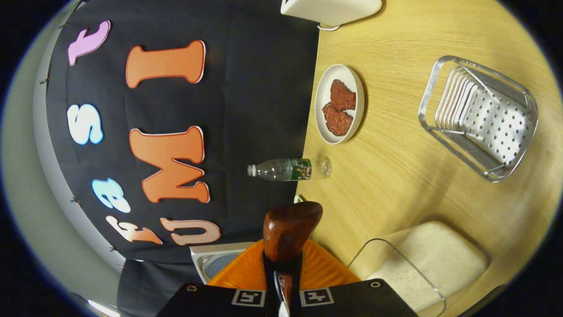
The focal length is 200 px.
<question>For the spot at pixel (184, 99) and the spot at pixel (280, 148), which is farther from the camera? Answer in a sentence.</question>
<answer>The spot at pixel (280, 148) is farther.</answer>
<question>Camera distance of the spot at pixel (311, 74)? Round it. Answer in a sentence.</question>
<answer>Its depth is about 59 cm.</answer>
<question>How much further from the camera does the spot at pixel (330, 115) appear to be than the spot at pixel (372, 159)? Round it. Tell me briefly.</question>
<answer>Estimated 12 cm.</answer>
<question>How far off is the spot at pixel (251, 108) from the spot at pixel (184, 99)? Round it. Tell me briefly.</question>
<answer>About 23 cm, straight-line.</answer>
